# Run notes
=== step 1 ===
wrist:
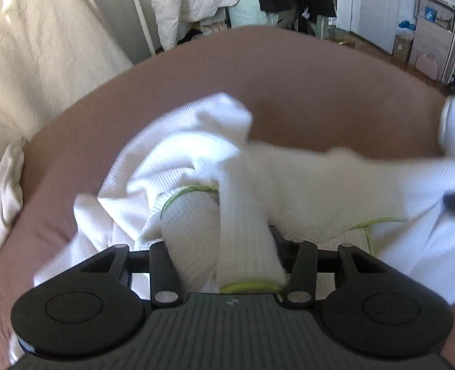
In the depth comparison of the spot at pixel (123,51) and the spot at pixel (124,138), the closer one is the spot at pixel (124,138).
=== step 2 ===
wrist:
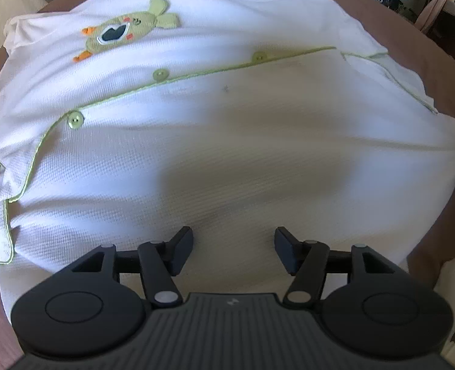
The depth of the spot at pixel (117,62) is 204 mm.
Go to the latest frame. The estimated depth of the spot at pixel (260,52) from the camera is 228 mm.
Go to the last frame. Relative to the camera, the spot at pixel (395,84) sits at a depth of 244 mm.
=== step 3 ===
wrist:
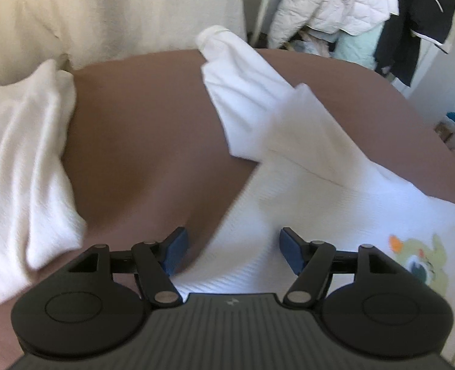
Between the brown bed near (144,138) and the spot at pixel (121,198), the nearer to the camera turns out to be the spot at pixel (121,198).
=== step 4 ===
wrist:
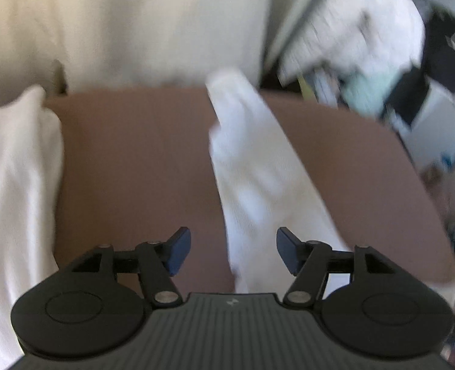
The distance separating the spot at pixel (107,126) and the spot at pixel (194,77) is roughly 330 mm.
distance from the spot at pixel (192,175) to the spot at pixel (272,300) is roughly 198 mm
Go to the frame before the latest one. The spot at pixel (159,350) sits 44 mm from the camera.
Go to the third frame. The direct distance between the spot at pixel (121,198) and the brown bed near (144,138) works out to 70 mm.
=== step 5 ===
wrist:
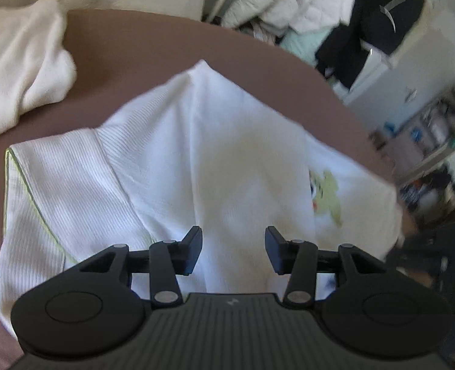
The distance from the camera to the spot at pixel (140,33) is 293 mm.
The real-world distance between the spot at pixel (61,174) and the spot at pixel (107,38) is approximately 242 mm.
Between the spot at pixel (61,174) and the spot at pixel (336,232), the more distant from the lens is the spot at pixel (336,232).
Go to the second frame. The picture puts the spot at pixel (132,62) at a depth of 206 mm.
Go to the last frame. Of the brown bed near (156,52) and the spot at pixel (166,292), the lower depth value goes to the spot at pixel (166,292).
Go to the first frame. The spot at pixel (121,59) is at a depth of 681 mm.
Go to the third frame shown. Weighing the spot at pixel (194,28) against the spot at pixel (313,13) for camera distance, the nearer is the spot at pixel (194,28).
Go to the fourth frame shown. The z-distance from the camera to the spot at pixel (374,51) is 624 mm.
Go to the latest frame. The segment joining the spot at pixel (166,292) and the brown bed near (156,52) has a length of 332 mm.
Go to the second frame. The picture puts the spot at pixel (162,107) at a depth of 185 mm.
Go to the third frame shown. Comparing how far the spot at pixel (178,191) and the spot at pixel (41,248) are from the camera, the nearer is the spot at pixel (41,248).
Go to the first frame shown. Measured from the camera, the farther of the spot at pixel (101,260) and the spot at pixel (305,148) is the spot at pixel (305,148).
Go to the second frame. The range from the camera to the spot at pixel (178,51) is 216 mm.
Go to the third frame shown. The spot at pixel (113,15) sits 336 mm from the camera.
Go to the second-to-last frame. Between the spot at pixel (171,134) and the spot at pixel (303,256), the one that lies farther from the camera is the spot at pixel (171,134).
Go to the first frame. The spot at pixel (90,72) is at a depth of 623 mm.
